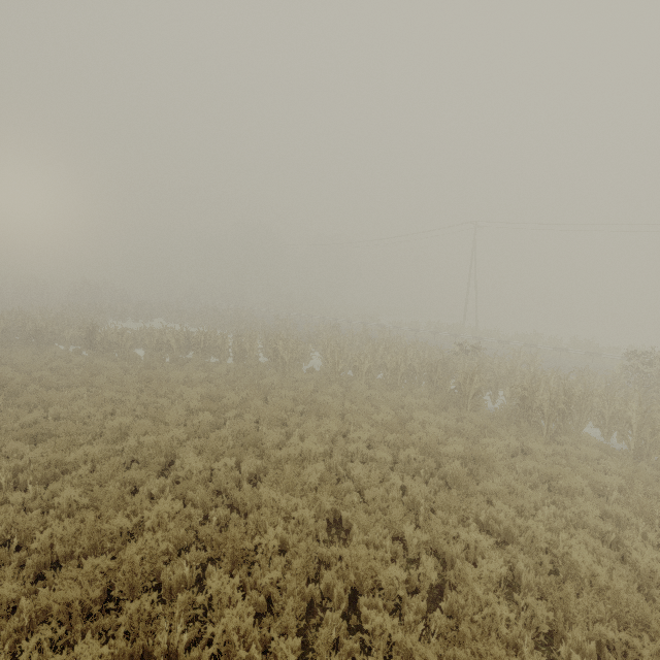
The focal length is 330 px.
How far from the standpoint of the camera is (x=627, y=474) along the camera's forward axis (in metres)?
8.15

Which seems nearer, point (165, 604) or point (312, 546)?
point (165, 604)

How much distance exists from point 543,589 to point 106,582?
6.46 metres

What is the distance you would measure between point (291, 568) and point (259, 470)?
10.4 ft

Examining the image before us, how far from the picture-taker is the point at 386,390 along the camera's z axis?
1388 centimetres

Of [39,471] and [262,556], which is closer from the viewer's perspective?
[262,556]

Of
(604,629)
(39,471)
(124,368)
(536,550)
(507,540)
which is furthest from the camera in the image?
(124,368)

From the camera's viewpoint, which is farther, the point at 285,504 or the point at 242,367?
the point at 242,367

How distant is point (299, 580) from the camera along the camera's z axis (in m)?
4.93

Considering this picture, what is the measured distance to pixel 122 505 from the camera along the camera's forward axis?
6.24 m

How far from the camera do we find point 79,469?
6848 mm

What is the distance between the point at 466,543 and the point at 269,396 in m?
8.51

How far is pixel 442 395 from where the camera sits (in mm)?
13141

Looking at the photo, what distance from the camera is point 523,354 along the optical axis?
56.5 ft

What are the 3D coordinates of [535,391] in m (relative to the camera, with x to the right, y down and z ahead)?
(6.93, 2.07, 11.12)

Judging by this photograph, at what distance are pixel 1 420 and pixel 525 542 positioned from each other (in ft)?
44.2

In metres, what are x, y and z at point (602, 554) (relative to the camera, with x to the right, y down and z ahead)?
(4.60, 3.78, 5.56)

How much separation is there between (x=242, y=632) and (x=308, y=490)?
257cm

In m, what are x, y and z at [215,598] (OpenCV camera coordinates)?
(-1.52, 3.56, 4.37)

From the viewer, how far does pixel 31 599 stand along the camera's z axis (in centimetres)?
417

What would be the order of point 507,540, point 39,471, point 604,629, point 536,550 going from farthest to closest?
point 39,471 → point 507,540 → point 536,550 → point 604,629

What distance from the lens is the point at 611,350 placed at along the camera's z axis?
82.0 ft
